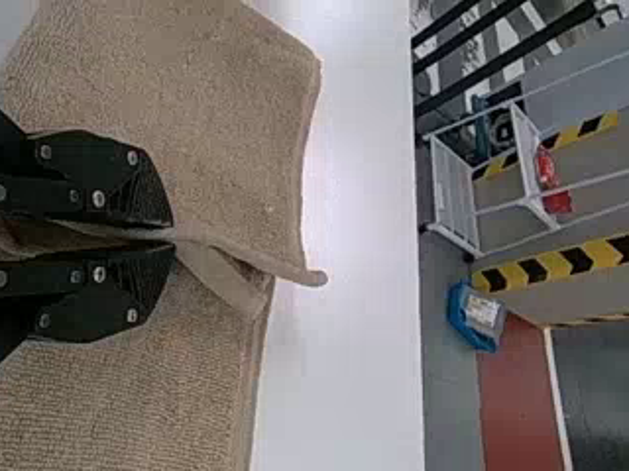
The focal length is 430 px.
Identify the one closer to the camera: the spot at (171, 342) or the spot at (474, 122). Answer in a sentence.
Weighing the spot at (171, 342) against the spot at (474, 122) for camera distance, the nearer is the spot at (171, 342).
Quick check: how far is the spot at (171, 342) from the spot at (474, 122) in m? Answer in a sentence.
A straight line from the spot at (171, 342) to the spot at (474, 122) would be 2.62 m long.
What's the 3D distance the spot at (419, 110) to the spot at (449, 108) in m? Reply in plain English.
Straight-line distance, the spot at (419, 110) to the spot at (449, 108): 0.45 m.
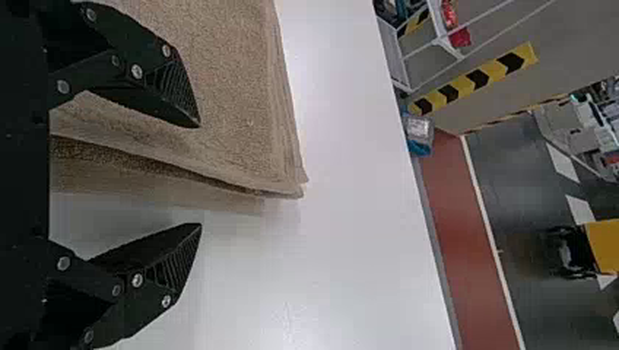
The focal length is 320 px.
Identify the one closer to the camera: the spot at (518, 32) or the spot at (229, 175). Answer in a sentence.
Weighing the spot at (518, 32) against the spot at (229, 175) for camera distance, the nearer is the spot at (229, 175).
Quick check: how far is the spot at (320, 241) from the spot at (310, 76) in m? Answer in a sentence.
A straight line from the spot at (320, 241) to the spot at (310, 76) would be 0.18 m long.
What's the 3D distance the spot at (381, 333) to the spot at (159, 187) in m? Reply in plain English.
Straight-line distance, the spot at (381, 333) to the spot at (159, 187): 0.23 m.
